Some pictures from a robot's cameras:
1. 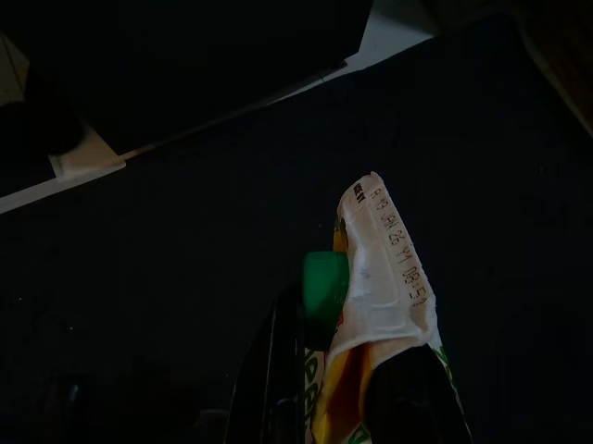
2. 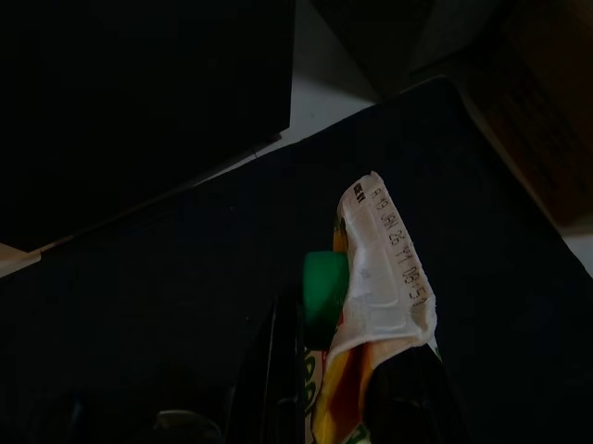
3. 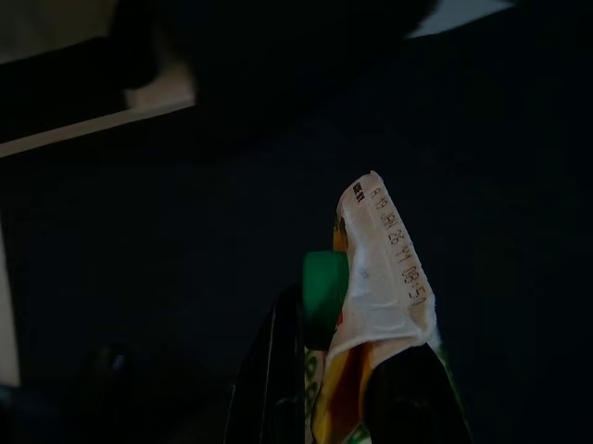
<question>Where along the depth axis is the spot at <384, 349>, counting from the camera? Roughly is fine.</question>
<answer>68 millimeters.</answer>
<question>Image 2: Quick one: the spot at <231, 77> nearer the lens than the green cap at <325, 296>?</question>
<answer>No.</answer>
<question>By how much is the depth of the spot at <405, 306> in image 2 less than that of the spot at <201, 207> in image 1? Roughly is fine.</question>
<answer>650 millimeters.</answer>
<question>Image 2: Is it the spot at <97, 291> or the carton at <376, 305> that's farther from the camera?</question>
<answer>The spot at <97, 291>.</answer>
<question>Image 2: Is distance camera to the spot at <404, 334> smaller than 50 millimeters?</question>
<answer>No.</answer>
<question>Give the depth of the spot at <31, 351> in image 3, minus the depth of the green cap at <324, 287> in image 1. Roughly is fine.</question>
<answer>546 millimeters.</answer>
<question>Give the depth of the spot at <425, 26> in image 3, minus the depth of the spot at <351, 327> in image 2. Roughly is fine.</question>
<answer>750 millimeters.</answer>
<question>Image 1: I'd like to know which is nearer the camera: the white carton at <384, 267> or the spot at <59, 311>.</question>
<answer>The white carton at <384, 267>.</answer>
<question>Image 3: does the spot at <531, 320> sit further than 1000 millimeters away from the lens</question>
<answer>No.</answer>
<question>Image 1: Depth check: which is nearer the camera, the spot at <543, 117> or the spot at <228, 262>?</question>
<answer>The spot at <228, 262>.</answer>
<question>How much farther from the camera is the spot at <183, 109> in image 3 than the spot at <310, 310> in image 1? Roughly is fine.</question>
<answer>663 millimeters.</answer>
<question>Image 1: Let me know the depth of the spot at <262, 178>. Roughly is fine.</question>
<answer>747 millimeters.</answer>
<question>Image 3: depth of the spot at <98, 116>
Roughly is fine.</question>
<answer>753 millimeters.</answer>
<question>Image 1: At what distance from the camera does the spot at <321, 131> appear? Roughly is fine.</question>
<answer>782 millimeters.</answer>
